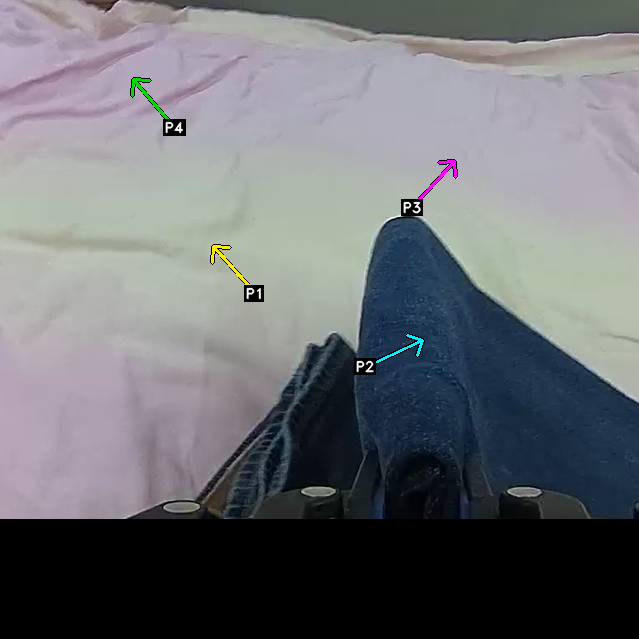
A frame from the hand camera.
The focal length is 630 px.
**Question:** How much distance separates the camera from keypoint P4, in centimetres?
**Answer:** 58.0 centimetres

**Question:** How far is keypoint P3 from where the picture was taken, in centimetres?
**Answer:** 57.8 centimetres

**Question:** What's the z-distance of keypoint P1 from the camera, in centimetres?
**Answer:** 42.6 centimetres

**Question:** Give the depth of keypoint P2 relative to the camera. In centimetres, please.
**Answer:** 15.3 centimetres

